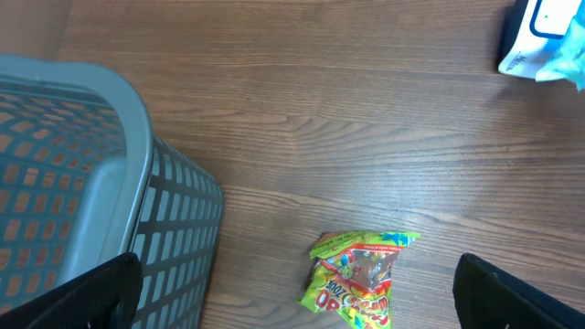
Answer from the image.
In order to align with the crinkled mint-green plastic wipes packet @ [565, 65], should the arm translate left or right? right
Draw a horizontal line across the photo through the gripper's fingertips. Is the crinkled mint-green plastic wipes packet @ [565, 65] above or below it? above
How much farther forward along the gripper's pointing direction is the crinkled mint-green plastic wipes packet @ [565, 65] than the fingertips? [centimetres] 30.2 cm
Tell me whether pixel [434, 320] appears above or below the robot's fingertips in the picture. below
